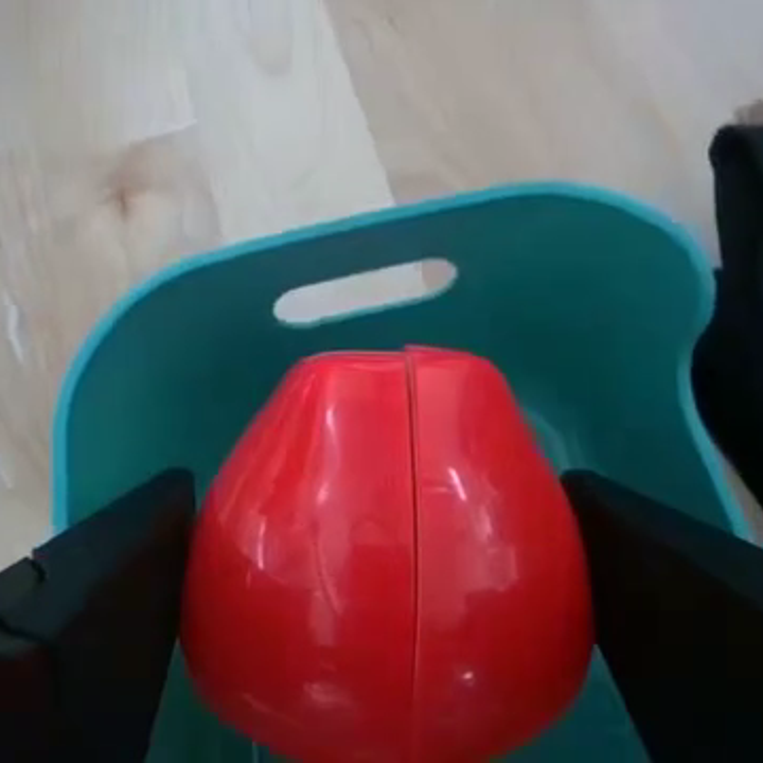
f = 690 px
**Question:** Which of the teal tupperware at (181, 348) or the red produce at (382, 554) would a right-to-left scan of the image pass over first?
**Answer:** the red produce

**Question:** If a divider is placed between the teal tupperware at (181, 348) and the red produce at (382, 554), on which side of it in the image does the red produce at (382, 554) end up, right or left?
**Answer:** right

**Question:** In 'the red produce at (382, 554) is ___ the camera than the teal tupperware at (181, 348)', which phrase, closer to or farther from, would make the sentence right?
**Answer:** closer to

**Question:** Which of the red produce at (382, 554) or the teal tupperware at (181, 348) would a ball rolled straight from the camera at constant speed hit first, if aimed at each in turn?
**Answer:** the red produce

